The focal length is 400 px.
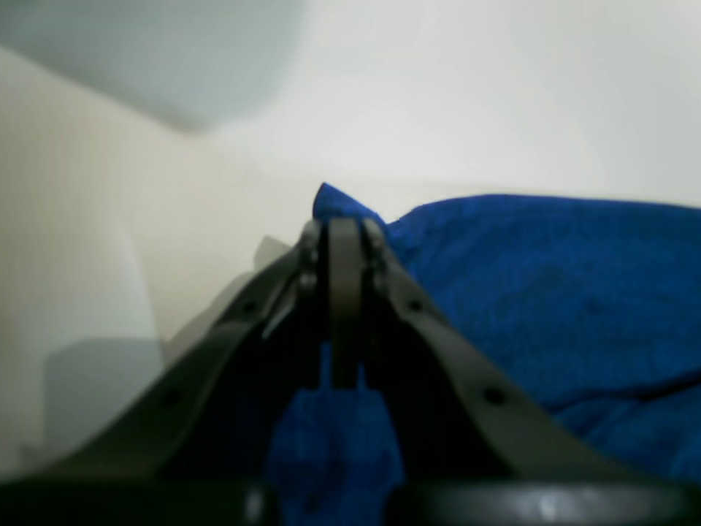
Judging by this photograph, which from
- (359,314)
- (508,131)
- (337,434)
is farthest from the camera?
(508,131)

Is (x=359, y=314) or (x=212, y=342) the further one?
(x=359, y=314)

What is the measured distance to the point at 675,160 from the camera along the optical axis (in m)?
0.19

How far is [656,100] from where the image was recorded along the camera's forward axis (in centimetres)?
19.3

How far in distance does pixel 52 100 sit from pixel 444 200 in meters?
0.17

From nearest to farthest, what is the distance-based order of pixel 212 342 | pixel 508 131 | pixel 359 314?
pixel 212 342 → pixel 359 314 → pixel 508 131

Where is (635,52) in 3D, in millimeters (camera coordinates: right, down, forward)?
(137, -101, 194)

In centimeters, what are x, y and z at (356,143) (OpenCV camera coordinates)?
(0.2, -5.2, 17.4)

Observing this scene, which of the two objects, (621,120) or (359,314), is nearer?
(359,314)

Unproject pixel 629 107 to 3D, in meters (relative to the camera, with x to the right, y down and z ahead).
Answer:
(0.131, -0.073, 0.191)

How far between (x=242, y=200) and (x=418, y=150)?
8.0 cm

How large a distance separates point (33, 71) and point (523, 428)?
0.22 metres

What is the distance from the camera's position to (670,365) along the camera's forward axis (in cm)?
16.5

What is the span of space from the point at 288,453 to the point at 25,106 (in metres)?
0.18

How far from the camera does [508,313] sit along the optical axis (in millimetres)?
159

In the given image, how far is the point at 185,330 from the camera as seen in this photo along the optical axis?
0.526 feet

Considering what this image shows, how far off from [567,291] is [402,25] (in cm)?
13.7

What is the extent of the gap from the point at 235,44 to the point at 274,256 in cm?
9.5

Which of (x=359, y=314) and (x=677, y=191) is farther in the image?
(x=677, y=191)

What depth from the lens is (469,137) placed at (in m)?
0.18

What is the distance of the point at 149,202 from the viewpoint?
163 millimetres

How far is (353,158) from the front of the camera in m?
0.17

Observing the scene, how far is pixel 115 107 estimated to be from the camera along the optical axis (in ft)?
0.54
